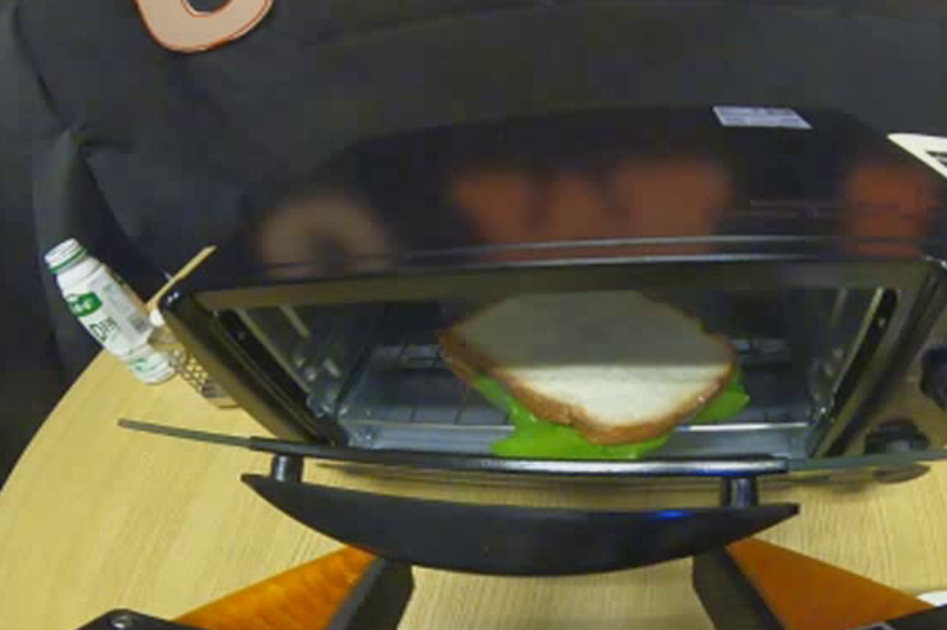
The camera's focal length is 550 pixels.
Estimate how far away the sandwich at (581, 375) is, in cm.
29.4
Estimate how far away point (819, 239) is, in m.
0.18
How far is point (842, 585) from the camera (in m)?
0.10
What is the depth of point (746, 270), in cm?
17.7
